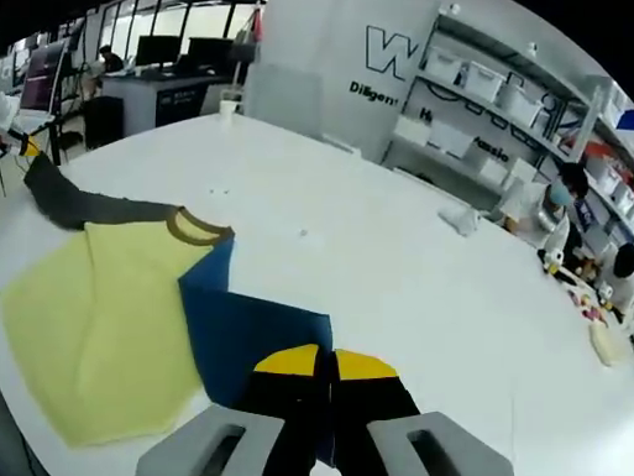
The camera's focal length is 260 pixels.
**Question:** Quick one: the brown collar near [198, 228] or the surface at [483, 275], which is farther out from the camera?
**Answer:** The surface at [483, 275] is further.

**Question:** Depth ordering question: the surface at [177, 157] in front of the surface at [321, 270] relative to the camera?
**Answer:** no

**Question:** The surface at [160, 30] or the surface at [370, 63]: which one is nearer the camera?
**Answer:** The nearer one is the surface at [370, 63].

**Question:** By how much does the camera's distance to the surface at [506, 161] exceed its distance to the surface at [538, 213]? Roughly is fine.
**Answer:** 1062 mm.

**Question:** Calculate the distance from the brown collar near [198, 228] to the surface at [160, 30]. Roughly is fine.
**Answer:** I get 5081 mm.

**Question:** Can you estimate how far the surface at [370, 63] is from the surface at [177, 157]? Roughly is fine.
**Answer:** Estimated: 2258 mm.

